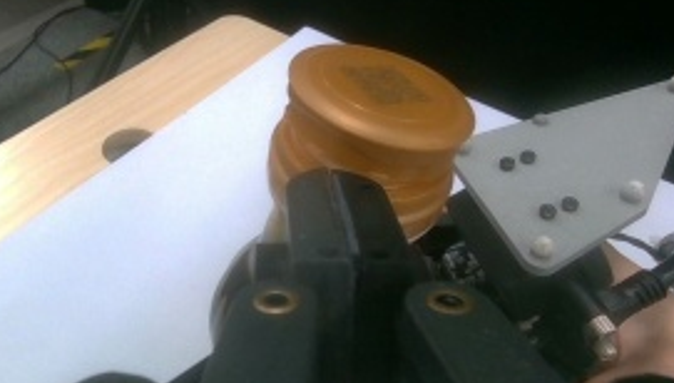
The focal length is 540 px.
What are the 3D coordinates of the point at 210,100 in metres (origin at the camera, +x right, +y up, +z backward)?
(-0.115, 0.082, -0.478)

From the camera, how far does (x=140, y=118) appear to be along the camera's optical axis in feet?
1.562

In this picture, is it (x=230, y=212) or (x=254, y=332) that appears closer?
(x=254, y=332)

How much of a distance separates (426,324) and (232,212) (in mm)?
337

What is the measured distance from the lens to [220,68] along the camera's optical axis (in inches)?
21.62

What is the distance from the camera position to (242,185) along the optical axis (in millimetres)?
416

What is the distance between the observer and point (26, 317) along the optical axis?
307 mm

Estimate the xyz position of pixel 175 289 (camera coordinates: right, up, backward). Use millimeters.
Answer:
(-105, -64, -341)

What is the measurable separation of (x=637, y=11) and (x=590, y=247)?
2.520 ft

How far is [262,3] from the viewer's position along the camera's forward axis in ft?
4.024

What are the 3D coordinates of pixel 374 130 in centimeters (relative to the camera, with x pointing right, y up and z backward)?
(0.7, 1.2, -10.6)

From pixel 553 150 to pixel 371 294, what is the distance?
0.373ft

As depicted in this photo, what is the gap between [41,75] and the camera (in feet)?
4.820

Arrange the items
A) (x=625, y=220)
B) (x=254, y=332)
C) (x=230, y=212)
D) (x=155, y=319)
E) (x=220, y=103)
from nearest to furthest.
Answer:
1. (x=254, y=332)
2. (x=625, y=220)
3. (x=155, y=319)
4. (x=230, y=212)
5. (x=220, y=103)

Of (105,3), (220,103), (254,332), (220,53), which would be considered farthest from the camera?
(105,3)

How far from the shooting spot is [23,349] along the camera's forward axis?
29.4cm

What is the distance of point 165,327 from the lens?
0.323m

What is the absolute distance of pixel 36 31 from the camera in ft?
5.243

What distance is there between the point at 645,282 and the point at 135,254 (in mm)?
293

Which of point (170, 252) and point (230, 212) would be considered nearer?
point (170, 252)

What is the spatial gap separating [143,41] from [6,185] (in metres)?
1.264

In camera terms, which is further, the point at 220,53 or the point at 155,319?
the point at 220,53

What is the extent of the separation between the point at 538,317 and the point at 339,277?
123 mm
